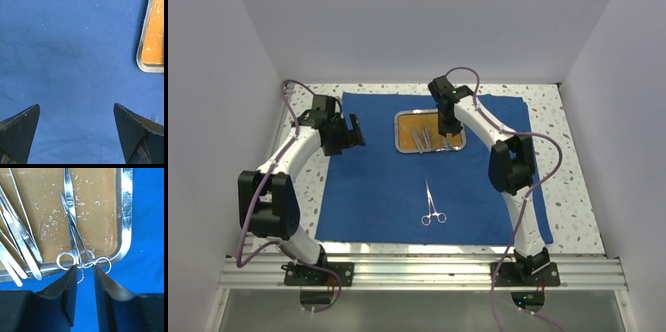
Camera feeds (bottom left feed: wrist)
Is the cloth at column 162, row 219 beyond where the jaws end up after a 5 centimeters advance along their pointing direction? Answer: yes
what's the side-to-side gap from the fingers to the cloth at column 162, row 219
(in cm) Answer: 10.9 centimeters to the right
